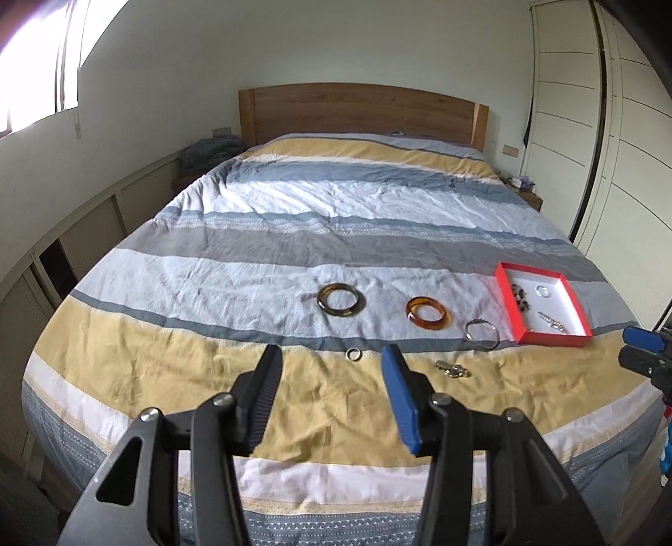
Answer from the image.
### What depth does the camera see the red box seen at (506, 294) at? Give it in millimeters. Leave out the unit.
443

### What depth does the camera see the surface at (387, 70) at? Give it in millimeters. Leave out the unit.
1338

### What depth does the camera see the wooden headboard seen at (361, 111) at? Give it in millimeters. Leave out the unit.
1514

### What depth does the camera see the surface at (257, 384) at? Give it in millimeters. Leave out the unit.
89

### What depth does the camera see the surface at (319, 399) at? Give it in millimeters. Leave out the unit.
308

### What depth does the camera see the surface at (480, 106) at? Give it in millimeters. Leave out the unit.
1355

